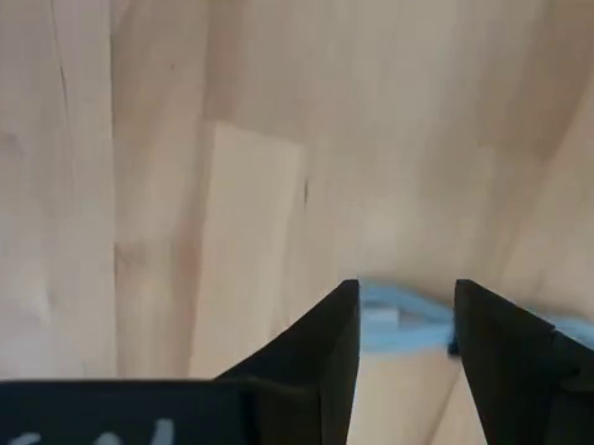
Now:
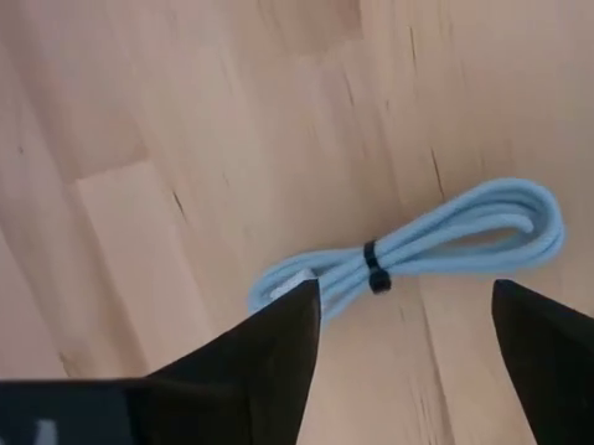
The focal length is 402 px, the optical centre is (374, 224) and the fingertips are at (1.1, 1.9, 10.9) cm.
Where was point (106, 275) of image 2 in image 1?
[200, 207]
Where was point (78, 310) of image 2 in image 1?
[154, 219]
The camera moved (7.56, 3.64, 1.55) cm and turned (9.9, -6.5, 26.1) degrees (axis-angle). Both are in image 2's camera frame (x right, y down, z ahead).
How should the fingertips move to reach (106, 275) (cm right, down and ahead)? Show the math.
Match in image 1: (200, 207)
Lens distortion: small
With the camera's turn undone = (200, 207) rotated by (-9.9, 6.5, -26.1) degrees = (273, 341)
Shift in x = 273 - 106 = 167 px
Pixels from centre = 273 - 374 = -101 px
Depth = (focal length × move right - pixels from centre × move ahead) / shift = (402 × 7.56 - (-101) × 1.55) / 167 = (3039.12 - (-156.55)) / 167 = 3195.67 / 167 = 19.1 cm
Right of the camera ≈ -12.9 cm
Down from the camera ≈ 2.5 cm
Offset = (right, down, depth) - fingertips = (-12.9, 2.5, 19.1) - (1.1, 1.9, 10.9) = (-14.0, 0.6, 8.2) cm
Would closing now pinch that exact spot? no
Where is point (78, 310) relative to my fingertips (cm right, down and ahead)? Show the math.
Match in image 1: (154, 219)
Lens distortion: small
With the camera's turn undone = (154, 219) rotated by (-9.9, 6.5, -26.1) degrees = (238, 371)
Shift in x = 238 - 78 = 160 px
Pixels from centre = 238 - 374 = -136 px
Depth = (focal length × move right - pixels from centre × move ahead) / shift = (402 × 7.56 - (-136) × 1.55) / 160 = (3039.12 - (-210.8)) / 160 = 3249.92 / 160 = 20.3 cm
Right of the camera ≈ -15.1 cm
Down from the camera ≈ 4.4 cm
Offset = (right, down, depth) - fingertips = (-15.1, 4.4, 20.3) - (1.1, 1.9, 10.9) = (-16.2, 2.5, 9.4) cm
Would closing now pinch that exact spot? no
